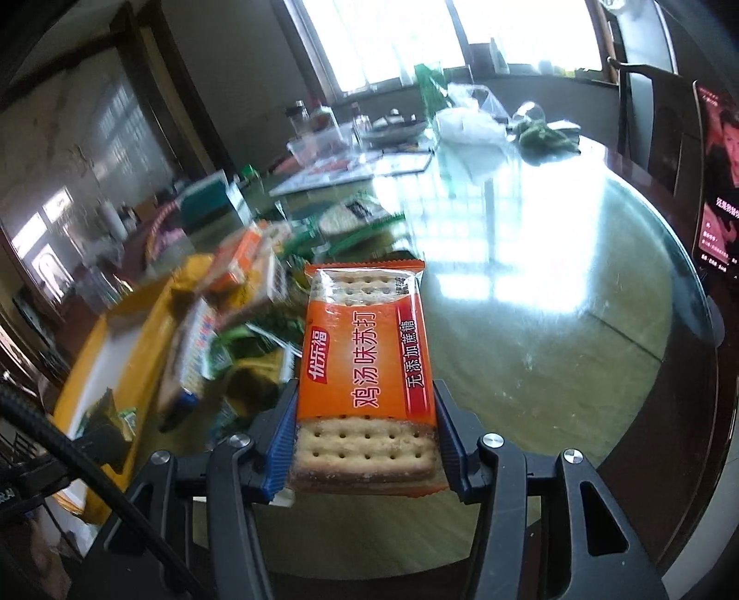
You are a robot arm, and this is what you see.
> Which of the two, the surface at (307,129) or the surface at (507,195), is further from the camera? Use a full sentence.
Of the pair the surface at (307,129) and the surface at (507,195), the one farther out is the surface at (307,129).
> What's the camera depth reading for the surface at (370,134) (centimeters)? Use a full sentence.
Measured from the camera, the surface at (370,134) is 61.7 cm away.
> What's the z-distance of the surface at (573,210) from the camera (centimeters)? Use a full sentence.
Along the camera's viewing axis, the surface at (573,210) is 25.0 cm out.
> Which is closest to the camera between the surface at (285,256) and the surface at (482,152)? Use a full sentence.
Of the surface at (285,256) and the surface at (482,152), the lower depth value goes to the surface at (285,256).
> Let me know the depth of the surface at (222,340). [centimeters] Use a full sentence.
The surface at (222,340) lies at roughly 18.0 cm from the camera.
